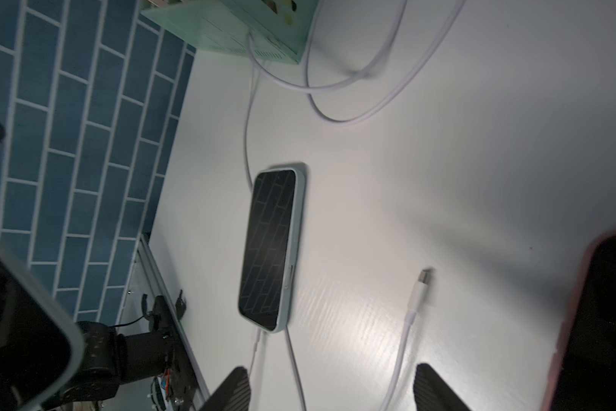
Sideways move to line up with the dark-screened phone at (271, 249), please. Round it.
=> Left 5 centimeters.
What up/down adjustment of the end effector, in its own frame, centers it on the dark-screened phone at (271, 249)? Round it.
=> Down 4 centimeters.
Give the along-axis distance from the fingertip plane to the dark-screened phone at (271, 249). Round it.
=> 15 centimeters.
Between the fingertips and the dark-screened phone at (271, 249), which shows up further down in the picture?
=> The fingertips.
